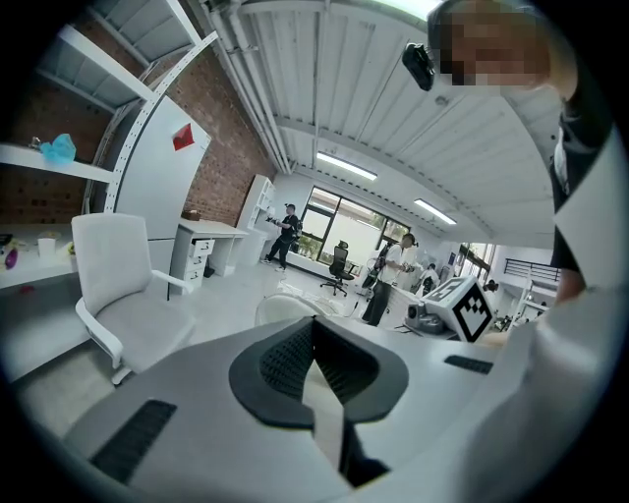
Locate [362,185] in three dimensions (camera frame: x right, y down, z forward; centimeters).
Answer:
(139.4, -171.5, 374.7)

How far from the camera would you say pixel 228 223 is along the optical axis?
257.2 cm

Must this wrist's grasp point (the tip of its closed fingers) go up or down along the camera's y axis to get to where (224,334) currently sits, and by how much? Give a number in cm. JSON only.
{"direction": "down", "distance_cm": 69.0}

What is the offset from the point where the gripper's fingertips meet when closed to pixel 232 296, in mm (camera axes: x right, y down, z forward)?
(-977, 543, 1559)

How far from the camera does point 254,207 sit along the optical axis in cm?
280.3

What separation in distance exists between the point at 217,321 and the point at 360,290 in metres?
3.541

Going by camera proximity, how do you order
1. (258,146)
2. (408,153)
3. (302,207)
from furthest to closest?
(302,207), (258,146), (408,153)

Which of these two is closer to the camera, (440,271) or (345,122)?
(345,122)

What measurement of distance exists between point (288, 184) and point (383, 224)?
3.087 m

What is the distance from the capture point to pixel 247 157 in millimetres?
2265

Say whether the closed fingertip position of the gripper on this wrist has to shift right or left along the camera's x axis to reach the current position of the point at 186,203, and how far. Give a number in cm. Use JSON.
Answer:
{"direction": "left", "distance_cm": 152.0}

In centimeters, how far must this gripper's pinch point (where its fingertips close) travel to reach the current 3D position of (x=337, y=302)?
289.9

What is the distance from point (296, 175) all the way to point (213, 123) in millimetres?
2776

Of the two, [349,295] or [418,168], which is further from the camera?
[349,295]

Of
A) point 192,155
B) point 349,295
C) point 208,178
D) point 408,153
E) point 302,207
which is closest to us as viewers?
point 192,155

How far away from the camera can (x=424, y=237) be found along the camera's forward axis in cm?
416.0

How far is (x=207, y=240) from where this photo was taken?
4.469 ft

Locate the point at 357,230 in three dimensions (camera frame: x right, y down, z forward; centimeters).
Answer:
(139.1, -53.4, 432.7)

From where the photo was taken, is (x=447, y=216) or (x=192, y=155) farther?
(x=447, y=216)

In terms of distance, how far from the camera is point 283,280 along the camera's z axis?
2863 mm

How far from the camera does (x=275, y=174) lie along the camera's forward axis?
3.808 m

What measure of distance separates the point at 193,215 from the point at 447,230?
639.5 cm

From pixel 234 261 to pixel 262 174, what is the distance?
2.085 metres

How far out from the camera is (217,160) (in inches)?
64.85

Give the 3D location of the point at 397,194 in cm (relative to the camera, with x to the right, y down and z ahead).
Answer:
(222.0, -138.9, 337.4)

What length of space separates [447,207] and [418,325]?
4149 mm

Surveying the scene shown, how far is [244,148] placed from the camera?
6.770 ft
